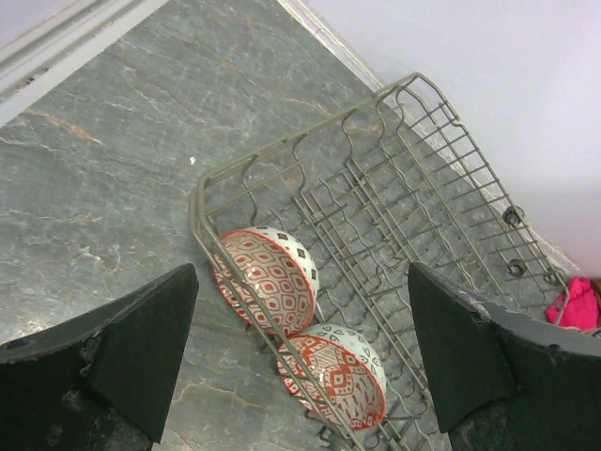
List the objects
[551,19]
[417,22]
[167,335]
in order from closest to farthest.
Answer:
[167,335]
[551,19]
[417,22]

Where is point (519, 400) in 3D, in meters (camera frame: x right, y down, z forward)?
(0.038, 0.031, 0.064)

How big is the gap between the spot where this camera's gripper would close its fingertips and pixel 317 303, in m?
0.313

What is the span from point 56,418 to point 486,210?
2.458 ft

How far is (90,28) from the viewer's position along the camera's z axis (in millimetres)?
431

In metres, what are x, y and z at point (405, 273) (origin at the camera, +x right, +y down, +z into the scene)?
(0.146, 0.072, 0.541)

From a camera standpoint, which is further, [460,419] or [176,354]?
[176,354]

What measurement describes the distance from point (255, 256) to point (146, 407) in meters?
0.241

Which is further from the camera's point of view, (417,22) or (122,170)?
(417,22)

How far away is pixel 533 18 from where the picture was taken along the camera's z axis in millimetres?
472

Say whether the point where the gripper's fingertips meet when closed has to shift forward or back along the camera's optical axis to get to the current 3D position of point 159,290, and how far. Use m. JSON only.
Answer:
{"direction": "back", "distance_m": 0.030}

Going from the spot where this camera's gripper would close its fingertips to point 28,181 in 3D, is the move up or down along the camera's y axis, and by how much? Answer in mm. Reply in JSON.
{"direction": "up", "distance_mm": 59}

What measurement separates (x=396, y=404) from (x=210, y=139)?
15.99 inches

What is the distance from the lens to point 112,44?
0.415m

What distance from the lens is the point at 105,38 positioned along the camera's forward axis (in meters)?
0.420

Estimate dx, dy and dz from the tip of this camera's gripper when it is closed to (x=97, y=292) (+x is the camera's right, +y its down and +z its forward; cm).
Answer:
(-19.0, 4.3, 18.6)

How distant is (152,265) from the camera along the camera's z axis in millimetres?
366

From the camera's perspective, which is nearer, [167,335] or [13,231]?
[167,335]

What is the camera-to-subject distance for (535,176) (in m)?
0.645

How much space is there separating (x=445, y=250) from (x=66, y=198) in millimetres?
532

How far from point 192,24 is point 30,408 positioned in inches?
20.47

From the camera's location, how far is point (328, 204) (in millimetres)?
508

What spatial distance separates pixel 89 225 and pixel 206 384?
19.1cm

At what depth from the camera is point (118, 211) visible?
1.198 feet

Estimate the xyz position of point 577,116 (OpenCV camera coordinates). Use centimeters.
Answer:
(40.5, -16.1, 53.9)

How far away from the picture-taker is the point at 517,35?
49.3 centimetres

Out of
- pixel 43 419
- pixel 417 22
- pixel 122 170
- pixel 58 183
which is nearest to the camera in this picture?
pixel 43 419
